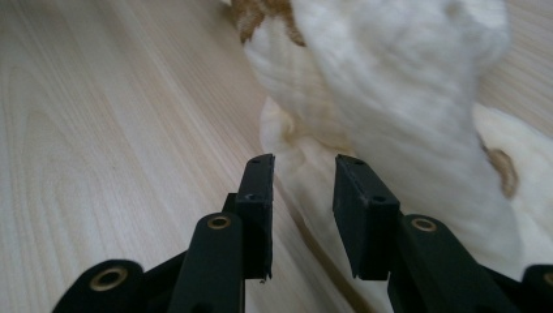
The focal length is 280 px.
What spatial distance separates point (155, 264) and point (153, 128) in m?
0.07

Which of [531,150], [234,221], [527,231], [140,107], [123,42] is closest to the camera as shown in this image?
[234,221]

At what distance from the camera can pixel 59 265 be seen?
4.64 inches

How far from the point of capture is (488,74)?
0.501 feet

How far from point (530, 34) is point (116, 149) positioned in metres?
0.24

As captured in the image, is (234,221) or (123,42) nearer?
(234,221)

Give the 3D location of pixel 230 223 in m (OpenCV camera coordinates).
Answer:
(-0.011, 0.016, 0.067)

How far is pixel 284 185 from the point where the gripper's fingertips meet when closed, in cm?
0.7

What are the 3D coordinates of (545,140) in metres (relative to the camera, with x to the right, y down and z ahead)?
(0.123, -0.007, 0.128)

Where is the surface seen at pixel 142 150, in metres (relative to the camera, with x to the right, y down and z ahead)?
(-0.067, -0.003, 0.141)

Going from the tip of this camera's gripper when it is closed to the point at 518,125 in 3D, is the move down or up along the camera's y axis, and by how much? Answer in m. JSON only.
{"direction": "up", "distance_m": 0.021}

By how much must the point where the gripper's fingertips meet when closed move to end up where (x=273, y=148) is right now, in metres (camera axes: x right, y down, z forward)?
(-0.010, -0.010, 0.014)

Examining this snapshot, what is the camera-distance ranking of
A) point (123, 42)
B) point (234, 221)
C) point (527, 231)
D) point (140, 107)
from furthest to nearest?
1. point (123, 42)
2. point (140, 107)
3. point (527, 231)
4. point (234, 221)

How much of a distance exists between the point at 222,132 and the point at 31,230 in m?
0.10

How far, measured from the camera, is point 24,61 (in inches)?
6.94

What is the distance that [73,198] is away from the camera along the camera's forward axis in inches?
5.17

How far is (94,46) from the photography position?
7.05 inches

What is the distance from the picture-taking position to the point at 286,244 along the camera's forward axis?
11.7 cm

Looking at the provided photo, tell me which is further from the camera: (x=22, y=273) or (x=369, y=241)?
(x=22, y=273)

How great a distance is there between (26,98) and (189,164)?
112mm

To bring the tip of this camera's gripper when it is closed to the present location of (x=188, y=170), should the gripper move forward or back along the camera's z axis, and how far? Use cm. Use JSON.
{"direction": "forward", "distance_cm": 2.3}

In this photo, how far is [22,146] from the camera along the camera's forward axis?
0.481 ft

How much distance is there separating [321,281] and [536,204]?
9.5cm

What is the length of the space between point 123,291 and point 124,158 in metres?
0.10

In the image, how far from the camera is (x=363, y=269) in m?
0.07

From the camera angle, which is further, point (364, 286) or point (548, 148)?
point (548, 148)

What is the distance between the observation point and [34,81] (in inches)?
6.61
